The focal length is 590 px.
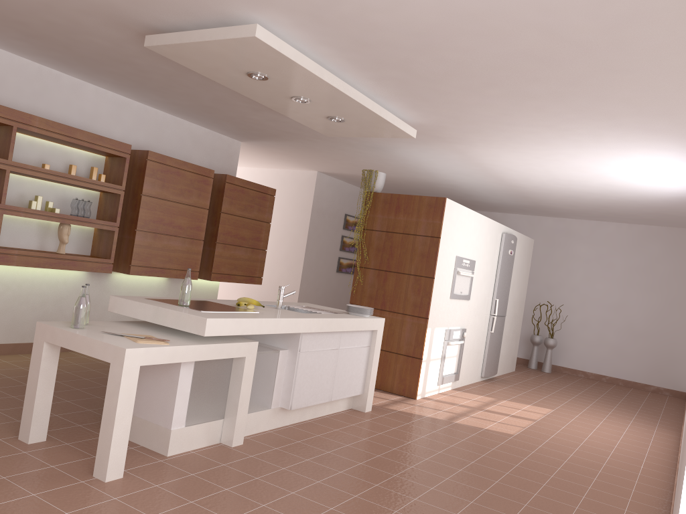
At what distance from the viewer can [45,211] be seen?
4852 mm

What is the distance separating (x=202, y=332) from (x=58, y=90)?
3.22 m

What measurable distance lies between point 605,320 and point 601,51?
7.12m

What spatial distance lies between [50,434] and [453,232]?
13.5ft

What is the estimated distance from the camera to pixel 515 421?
5.48m

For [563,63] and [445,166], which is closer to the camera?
[563,63]

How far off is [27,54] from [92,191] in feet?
4.20

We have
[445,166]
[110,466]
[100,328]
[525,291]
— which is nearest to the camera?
[110,466]

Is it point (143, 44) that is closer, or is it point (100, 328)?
point (100, 328)

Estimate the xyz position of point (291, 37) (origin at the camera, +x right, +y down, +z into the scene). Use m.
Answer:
(-0.31, -1.32, 3.55)

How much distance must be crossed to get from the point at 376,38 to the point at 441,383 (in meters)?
3.96

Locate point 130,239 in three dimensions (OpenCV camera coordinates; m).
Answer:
(-2.03, -0.16, 5.68)

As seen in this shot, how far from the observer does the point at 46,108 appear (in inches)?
202

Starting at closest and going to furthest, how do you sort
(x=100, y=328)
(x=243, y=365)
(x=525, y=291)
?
(x=100, y=328), (x=243, y=365), (x=525, y=291)

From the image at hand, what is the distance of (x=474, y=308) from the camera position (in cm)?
697

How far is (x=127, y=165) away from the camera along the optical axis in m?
5.47

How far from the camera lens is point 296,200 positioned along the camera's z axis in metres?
8.86

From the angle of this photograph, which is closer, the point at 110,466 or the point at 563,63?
the point at 110,466

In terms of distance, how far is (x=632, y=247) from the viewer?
9209 mm

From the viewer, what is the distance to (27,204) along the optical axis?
502 cm

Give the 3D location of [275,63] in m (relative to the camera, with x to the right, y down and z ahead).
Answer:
(-0.41, -1.19, 3.64)

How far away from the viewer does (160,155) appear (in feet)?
18.9

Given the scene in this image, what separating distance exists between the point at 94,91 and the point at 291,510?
4.35 metres
